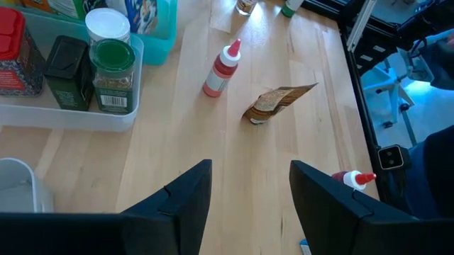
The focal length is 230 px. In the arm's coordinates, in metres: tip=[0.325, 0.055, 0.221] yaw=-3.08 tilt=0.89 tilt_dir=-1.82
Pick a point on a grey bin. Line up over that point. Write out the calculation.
Grey bin: pixel (25, 195)
Going straight down, the gripper lands at: (175, 220)
Offset right in the picture ≈ -0.167 m
Offset up in the picture ≈ 0.016 m
Picture right, in the arm's axes = (cos(yaw), sin(yaw)) = (cos(-3.08), sin(-3.08)) = (-0.998, -0.062)
Picture up, in the arm's axes = (-sin(yaw), cos(yaw)) = (0.062, -0.998)
Move = offset right × picture right + offset up × picture up = -0.167 × (-0.998, -0.062) + 0.016 × (0.062, -0.998) = (0.168, -0.006) m
Target = tip + move = (0.325, 0.055) + (0.168, -0.006) = (0.493, 0.049) m
Distance to move = √(0.168² + (-0.006)²) = 0.168 m
Lined up before the move (within 0.02 m)? 0.168 ≥ 0.02, so no
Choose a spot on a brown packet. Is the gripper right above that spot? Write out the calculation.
Brown packet: pixel (277, 99)
Going straight down, the gripper lands at: (175, 220)
Offset right in the picture ≈ 0.122 m
Offset up in the picture ≈ 0.169 m
Picture right, in the arm's axes = (cos(yaw), sin(yaw)) = (cos(-3.08), sin(-3.08)) = (-0.998, -0.062)
Picture up, in the arm's axes = (-sin(yaw), cos(yaw)) = (0.062, -0.998)
Move = offset right × picture right + offset up × picture up = 0.122 × (-0.998, -0.062) + 0.169 × (0.062, -0.998) = (-0.111, -0.176) m
Target = tip + move = (0.325, 0.055) + (-0.111, -0.176) = (0.214, -0.121) m
Distance to move = √((-0.111)² + (-0.176)²) = 0.208 m
Lined up (within 0.02 m)? 0.208 ≥ 0.02, so no
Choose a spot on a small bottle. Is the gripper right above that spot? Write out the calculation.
Small bottle: pixel (223, 70)
Going straight down, the gripper lands at: (175, 220)
Offset right in the picture ≈ 0.034 m
Offset up in the picture ≈ 0.199 m
Picture right, in the arm's axes = (cos(yaw), sin(yaw)) = (cos(-3.08), sin(-3.08)) = (-0.998, -0.062)
Picture up, in the arm's axes = (-sin(yaw), cos(yaw)) = (0.062, -0.998)
Move = offset right × picture right + offset up × picture up = 0.034 × (-0.998, -0.062) + 0.199 × (0.062, -0.998) = (-0.022, -0.201) m
Target = tip + move = (0.325, 0.055) + (-0.022, -0.201) = (0.303, -0.146) m
Distance to move = √((-0.022)² + (-0.201)²) = 0.202 m
Lined up (within 0.02 m)? 0.202 ≥ 0.02, so no
